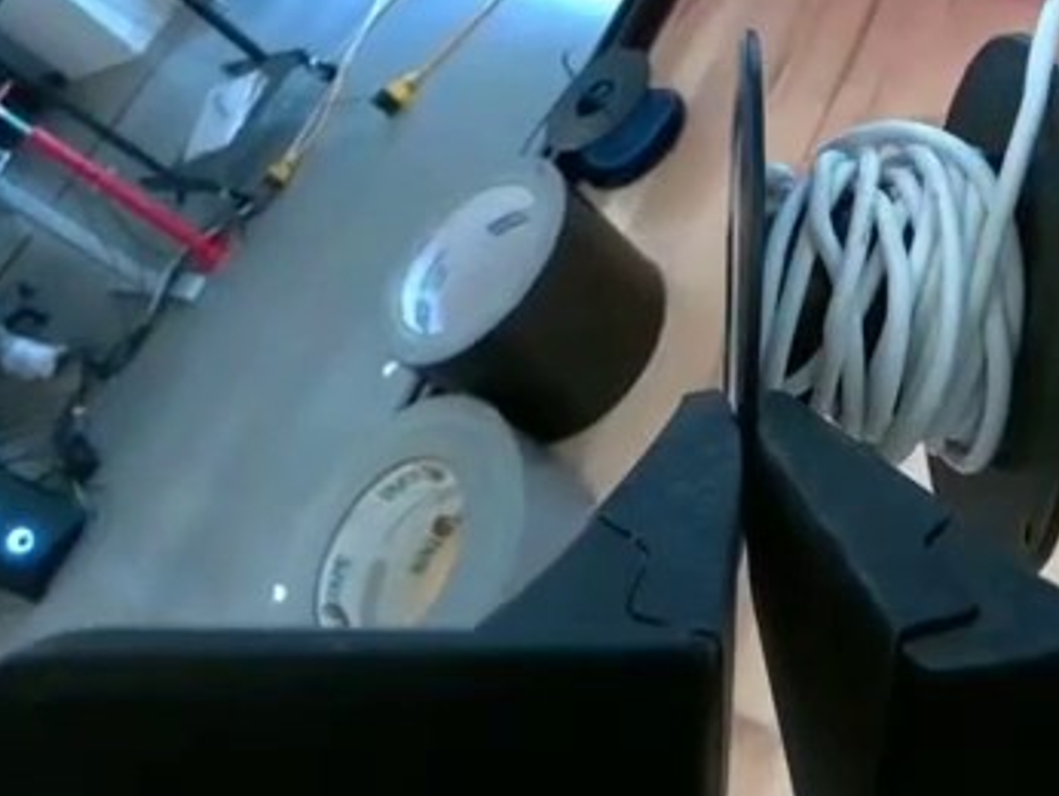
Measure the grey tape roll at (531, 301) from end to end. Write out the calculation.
Actual size ≈ 9.6 cm
Edges: (453, 390), (610, 226)
Size in the image = √((610 - 453)² + (390 - 226)²) = 227 px
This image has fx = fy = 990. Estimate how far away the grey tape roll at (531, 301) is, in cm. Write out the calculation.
Depth = focal length · actual size / size in the image = 990 · 9.6 / 227 = 41.9 cm
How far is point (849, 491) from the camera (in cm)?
7.9
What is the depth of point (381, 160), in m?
2.779
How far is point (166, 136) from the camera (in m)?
3.514
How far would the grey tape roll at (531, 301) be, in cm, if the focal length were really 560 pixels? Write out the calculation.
Depth = focal length · actual size / size in the image = 560 · 9.6 / 227 = 23.7 cm
